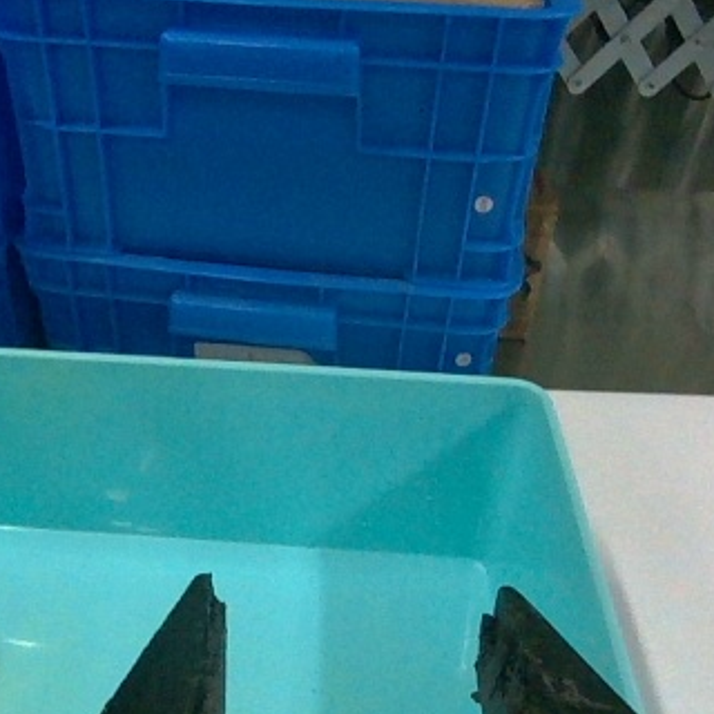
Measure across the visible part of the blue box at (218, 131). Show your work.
True size: about 30.2 cm
Opposite edges: (25, 161), (552, 82)
Apparent size = sqrt((552 - 25)^2 + (161 - 82)^2) = 533 px
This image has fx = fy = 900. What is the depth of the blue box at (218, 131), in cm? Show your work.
Depth = focal length * true size / apparent size = 900 * 30.2 / 533 = 51.0 cm
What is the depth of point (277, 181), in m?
0.515
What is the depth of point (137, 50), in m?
0.477
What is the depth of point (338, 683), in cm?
36.7
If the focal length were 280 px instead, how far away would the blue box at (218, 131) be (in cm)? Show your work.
Depth = focal length * true size / apparent size = 280 * 30.2 / 533 = 15.9 cm
